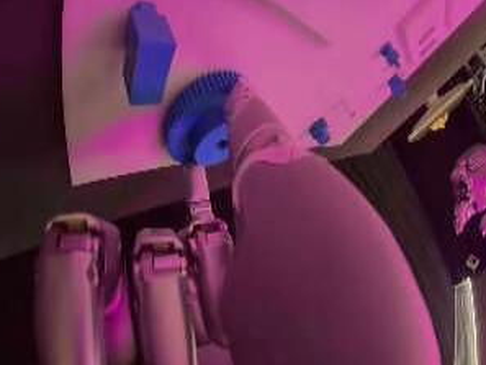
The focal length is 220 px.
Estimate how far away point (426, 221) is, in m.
1.742
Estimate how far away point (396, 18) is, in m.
0.139
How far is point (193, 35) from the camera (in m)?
0.083
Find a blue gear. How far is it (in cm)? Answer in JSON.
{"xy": [195, 125], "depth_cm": 11.5}
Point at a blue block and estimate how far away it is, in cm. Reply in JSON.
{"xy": [151, 45], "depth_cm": 5.3}
